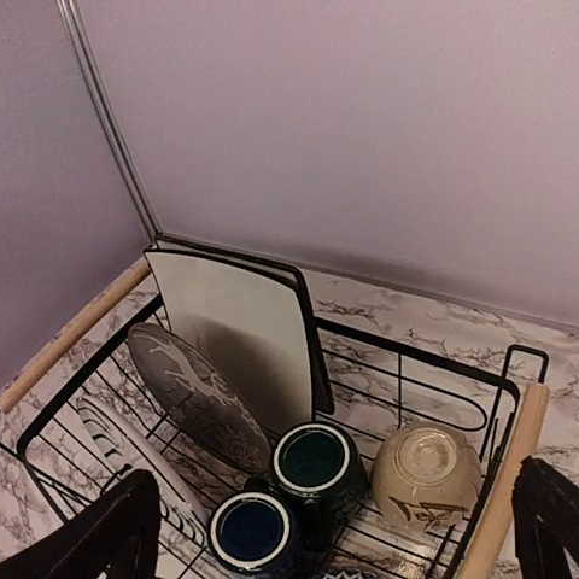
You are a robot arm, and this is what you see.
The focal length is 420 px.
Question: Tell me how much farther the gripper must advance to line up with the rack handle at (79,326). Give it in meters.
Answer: 0.288m along the approach axis.

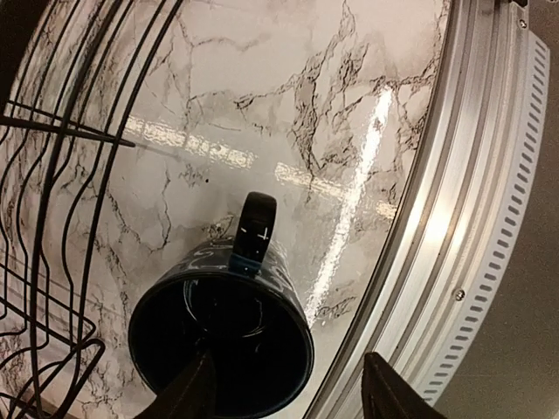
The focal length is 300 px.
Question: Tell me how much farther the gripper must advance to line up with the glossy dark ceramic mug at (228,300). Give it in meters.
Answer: 0.093m along the approach axis.

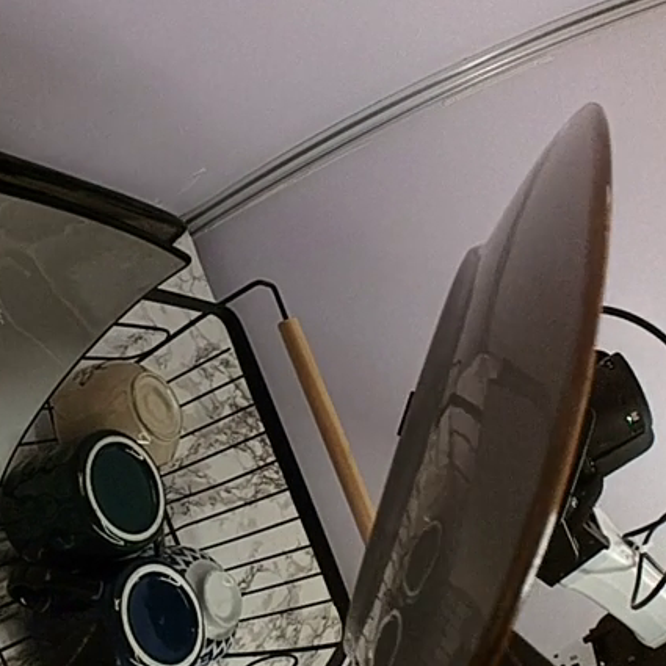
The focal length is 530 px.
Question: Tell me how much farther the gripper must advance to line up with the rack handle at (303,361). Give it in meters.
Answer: 0.344m along the approach axis.

